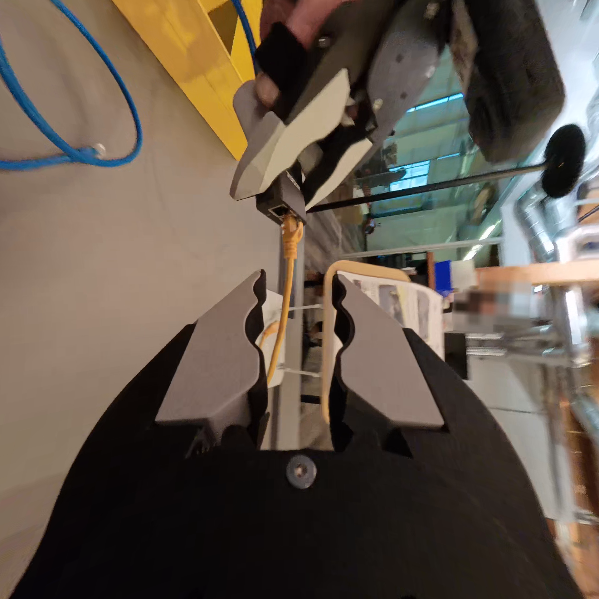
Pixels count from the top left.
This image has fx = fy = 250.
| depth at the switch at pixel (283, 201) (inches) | 6.6 |
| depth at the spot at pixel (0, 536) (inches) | 7.6 |
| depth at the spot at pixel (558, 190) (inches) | 59.8 |
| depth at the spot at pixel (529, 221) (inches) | 122.5 |
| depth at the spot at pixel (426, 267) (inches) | 69.2 |
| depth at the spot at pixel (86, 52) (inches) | 10.3 |
